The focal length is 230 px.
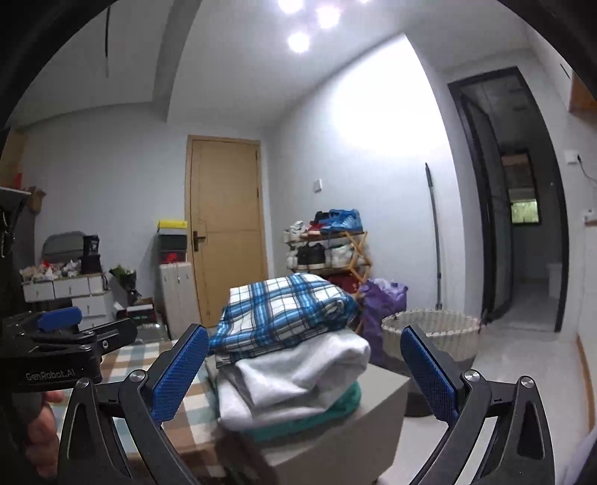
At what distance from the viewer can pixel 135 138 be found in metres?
1.677

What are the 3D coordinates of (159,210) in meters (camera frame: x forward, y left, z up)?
(1.905, 1.438, 0.467)

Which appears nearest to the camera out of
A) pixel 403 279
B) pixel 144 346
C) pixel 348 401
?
pixel 348 401

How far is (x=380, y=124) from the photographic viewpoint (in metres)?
1.268

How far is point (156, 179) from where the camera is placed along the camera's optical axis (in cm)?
186.7

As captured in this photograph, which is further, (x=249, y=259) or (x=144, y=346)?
(x=249, y=259)

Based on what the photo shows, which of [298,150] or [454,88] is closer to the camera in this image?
[454,88]

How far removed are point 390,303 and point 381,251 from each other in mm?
408

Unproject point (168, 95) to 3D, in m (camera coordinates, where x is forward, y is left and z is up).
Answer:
(1.634, 1.451, 1.716)

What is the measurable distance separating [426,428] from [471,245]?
0.977m

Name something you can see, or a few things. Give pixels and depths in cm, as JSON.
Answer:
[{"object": "grey box", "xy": [358, 425], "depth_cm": 32.5}, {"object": "purple bag", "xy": [380, 302], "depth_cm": 113.7}]

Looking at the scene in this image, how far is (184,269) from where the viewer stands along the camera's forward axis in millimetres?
1621

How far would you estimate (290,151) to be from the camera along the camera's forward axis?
7.215 feet

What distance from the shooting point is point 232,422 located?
0.247 m

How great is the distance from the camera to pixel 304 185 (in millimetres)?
2037

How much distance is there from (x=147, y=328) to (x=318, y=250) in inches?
51.74

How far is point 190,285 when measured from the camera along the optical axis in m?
1.650

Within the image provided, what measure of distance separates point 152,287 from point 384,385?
2.182 metres
